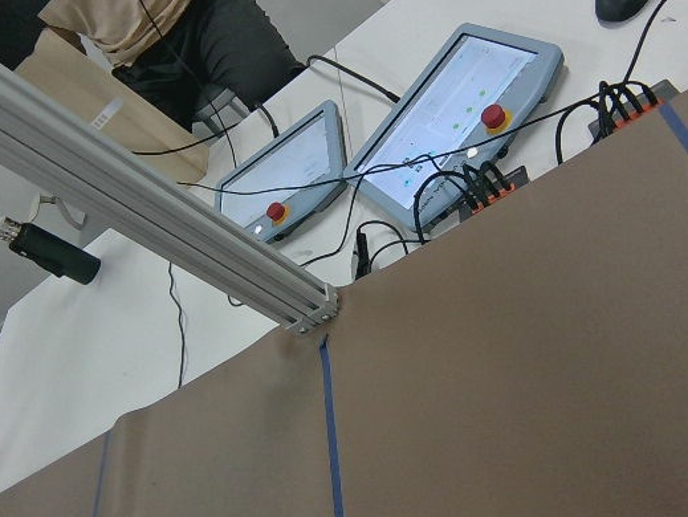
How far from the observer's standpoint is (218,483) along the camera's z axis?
674mm

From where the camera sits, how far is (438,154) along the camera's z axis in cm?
80.6

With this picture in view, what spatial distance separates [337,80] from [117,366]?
677mm

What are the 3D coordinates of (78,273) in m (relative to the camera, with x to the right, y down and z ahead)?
(-0.604, 0.034, 1.414)

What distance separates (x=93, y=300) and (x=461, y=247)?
103.0cm

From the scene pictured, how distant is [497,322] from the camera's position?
0.537 meters

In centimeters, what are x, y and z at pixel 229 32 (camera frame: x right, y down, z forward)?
(-26.4, -52.3, 141.0)

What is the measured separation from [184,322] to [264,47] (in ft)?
2.176

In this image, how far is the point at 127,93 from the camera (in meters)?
1.227

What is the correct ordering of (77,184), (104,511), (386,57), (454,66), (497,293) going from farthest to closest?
1. (386,57)
2. (454,66)
3. (104,511)
4. (497,293)
5. (77,184)

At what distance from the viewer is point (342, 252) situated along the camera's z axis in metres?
0.891

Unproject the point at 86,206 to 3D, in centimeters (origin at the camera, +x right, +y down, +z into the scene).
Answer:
(-21.8, -4.5, 52.4)

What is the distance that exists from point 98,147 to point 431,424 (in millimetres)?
359

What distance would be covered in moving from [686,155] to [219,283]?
1.423 ft

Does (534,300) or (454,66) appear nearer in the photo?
(534,300)

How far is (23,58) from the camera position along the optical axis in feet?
3.573

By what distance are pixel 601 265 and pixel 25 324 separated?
1490 mm

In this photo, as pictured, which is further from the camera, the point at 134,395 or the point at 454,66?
the point at 134,395

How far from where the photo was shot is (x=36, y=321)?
1.535m

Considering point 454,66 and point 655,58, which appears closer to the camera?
point 655,58

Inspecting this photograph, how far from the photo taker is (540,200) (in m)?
0.568

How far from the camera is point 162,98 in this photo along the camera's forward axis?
158.4 centimetres

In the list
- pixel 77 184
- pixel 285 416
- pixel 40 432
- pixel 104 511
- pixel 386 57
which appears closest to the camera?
pixel 77 184
